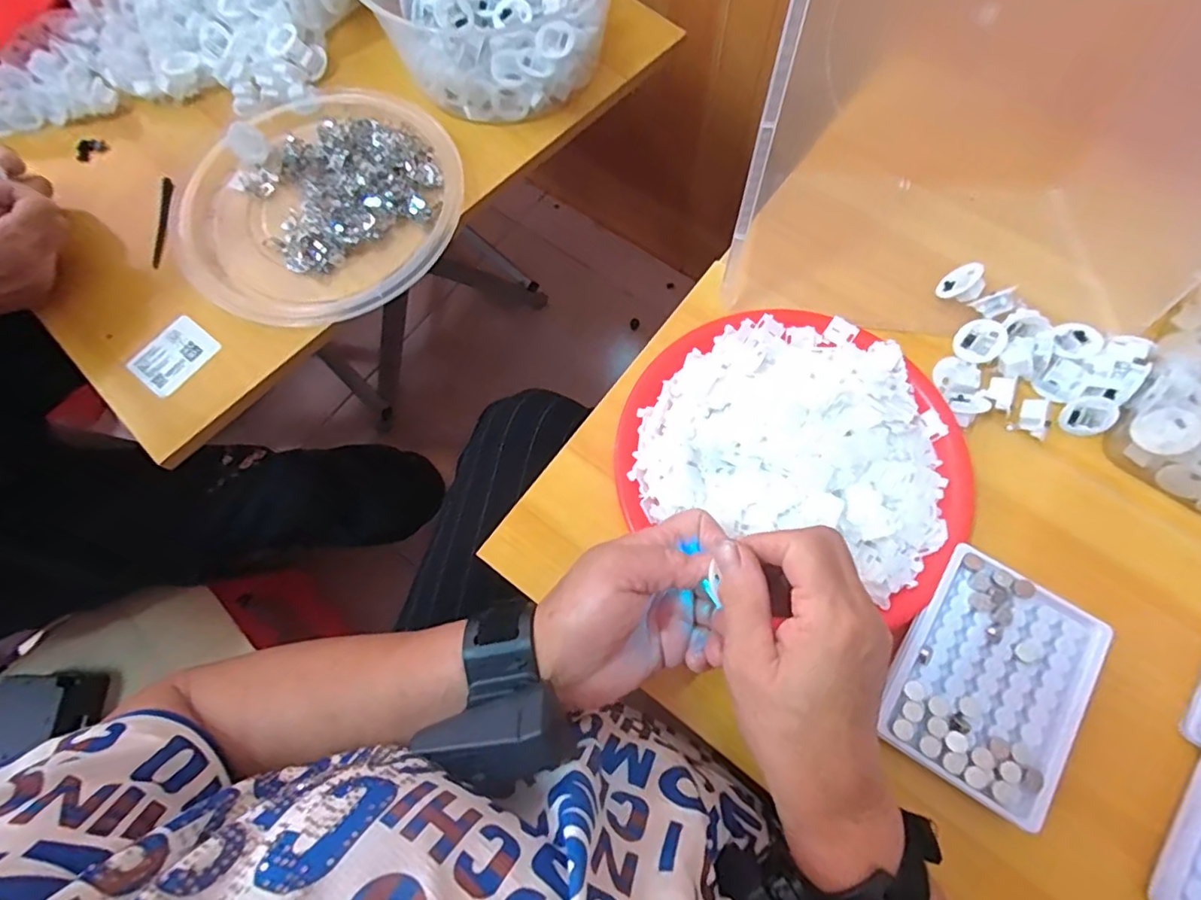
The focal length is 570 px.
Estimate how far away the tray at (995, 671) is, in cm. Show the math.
Endpoints: (1055, 594), (947, 783)
Physical size ~ 12.9 cm
Size in pixels = sqrt((1055 - 947)**2 + (783 - 594)**2) = 218 px
Depth = focal length * physical size / size in pixels = 570 * 12.9 / 218 = 33.7 cm
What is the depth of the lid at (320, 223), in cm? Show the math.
Endpoints: (176, 212), (462, 212)
Physical size ~ 24.7 cm
Size in pixels = 462 - 176 = 286 px
Depth = focal length * physical size / size in pixels = 570 * 24.7 / 286 = 49.2 cm
